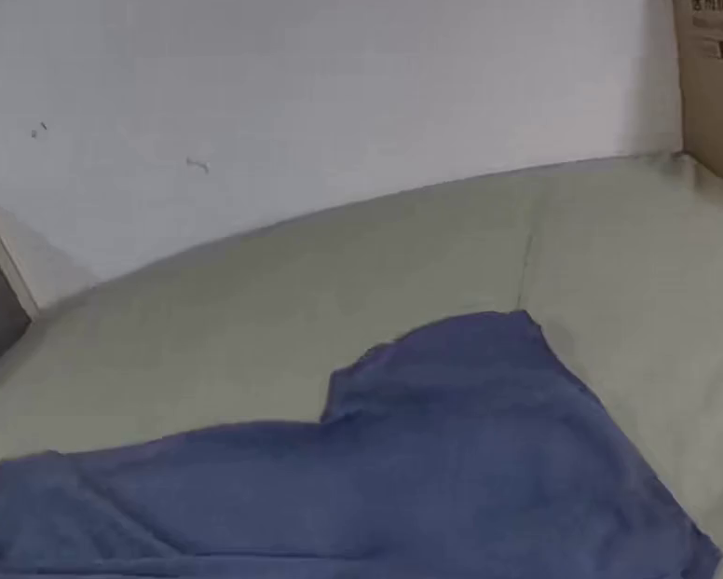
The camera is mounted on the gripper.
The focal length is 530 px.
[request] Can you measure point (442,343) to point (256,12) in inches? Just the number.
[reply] 31.0
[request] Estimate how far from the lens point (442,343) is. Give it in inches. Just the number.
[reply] 16.0
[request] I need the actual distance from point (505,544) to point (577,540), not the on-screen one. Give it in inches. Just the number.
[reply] 1.6
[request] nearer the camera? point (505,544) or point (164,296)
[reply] point (505,544)
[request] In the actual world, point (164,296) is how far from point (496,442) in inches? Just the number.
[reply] 27.6
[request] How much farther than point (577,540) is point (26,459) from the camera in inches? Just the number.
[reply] 11.4
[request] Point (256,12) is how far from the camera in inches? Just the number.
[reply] 35.4
